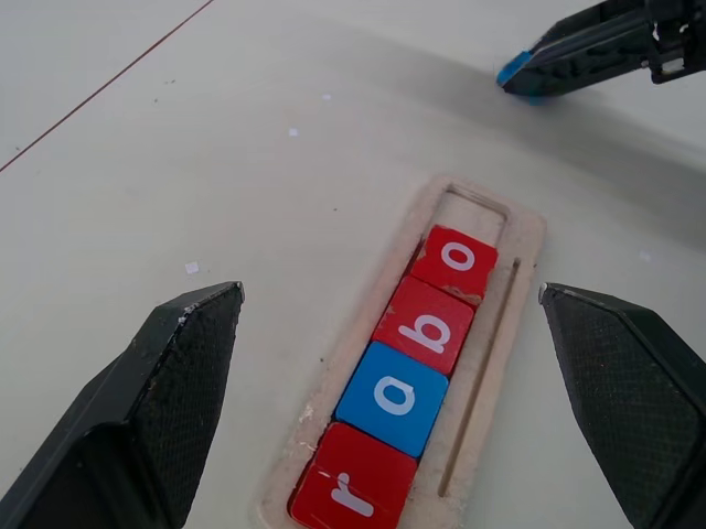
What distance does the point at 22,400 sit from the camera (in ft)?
0.46

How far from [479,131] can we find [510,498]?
0.18 m

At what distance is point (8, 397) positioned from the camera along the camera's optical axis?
14.0 centimetres

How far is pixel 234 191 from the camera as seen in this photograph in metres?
0.20

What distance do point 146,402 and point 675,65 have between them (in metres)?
0.27

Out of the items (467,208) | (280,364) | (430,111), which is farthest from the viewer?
(430,111)

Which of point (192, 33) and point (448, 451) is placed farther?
point (192, 33)

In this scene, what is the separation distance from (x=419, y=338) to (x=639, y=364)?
95 mm

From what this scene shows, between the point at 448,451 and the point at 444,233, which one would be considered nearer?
the point at 448,451

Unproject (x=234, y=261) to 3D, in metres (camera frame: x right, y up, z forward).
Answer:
(-0.049, 0.002, 0.179)

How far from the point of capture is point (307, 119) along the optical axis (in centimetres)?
22.7

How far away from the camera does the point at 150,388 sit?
62 mm

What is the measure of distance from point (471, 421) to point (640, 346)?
94 mm

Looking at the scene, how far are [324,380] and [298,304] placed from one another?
3.4cm

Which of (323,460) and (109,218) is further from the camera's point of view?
(109,218)

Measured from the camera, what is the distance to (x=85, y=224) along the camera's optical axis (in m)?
0.18

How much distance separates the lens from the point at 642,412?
0.224 ft

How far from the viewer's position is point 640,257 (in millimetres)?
209

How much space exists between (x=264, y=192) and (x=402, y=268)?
0.07 meters

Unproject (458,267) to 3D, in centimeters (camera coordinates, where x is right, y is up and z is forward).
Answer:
(4.2, 0.0, 17.8)

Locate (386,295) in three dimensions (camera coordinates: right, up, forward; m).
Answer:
(0.013, -0.012, 0.174)

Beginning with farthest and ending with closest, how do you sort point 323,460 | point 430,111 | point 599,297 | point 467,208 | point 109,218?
point 430,111, point 467,208, point 109,218, point 323,460, point 599,297

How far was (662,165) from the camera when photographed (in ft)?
0.81
